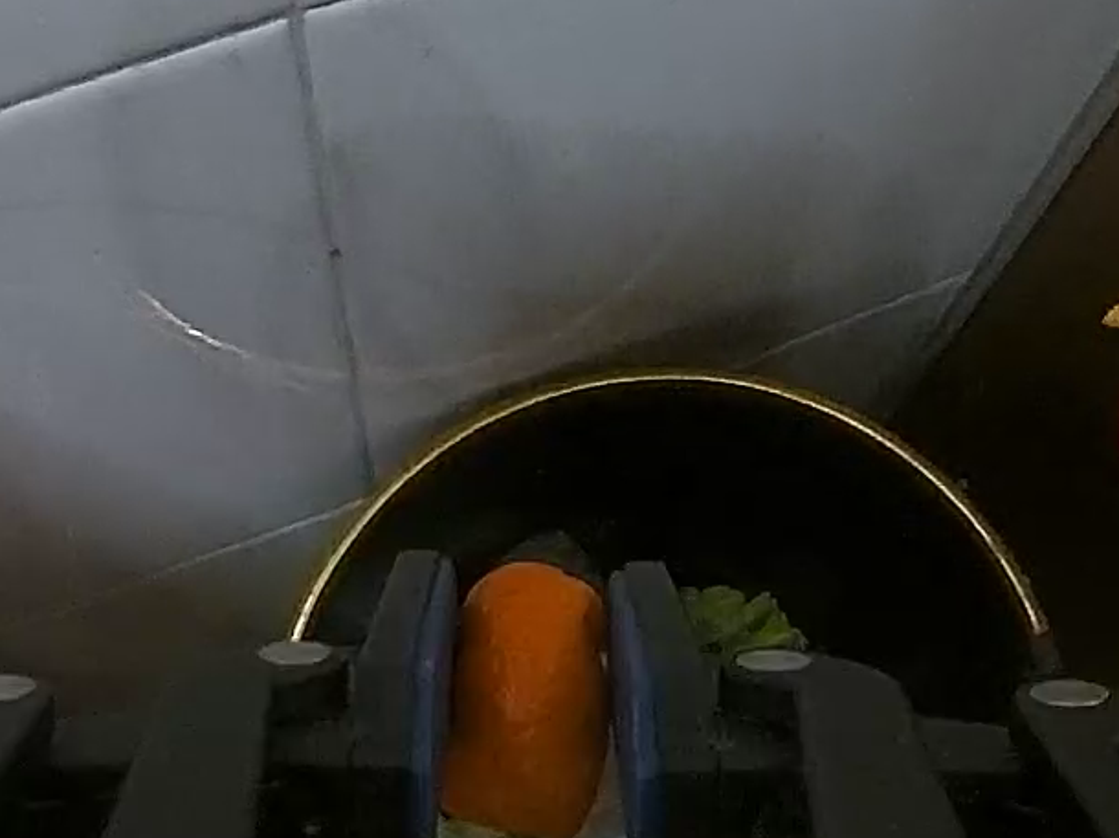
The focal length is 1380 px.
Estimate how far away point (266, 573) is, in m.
0.460
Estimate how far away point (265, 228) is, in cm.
27.4
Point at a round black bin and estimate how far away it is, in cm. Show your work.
Pixel: (668, 424)
Opposite edges: (381, 491), (1015, 567)
Size in pixels = √((1015 − 381)² + (567 − 491)²) = 639 px
Physical size ≈ 18.6 cm
Distance = focal length × physical size ÷ size in pixels = 1380 × 18.6 ÷ 639 = 40.2 cm
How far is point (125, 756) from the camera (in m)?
0.090
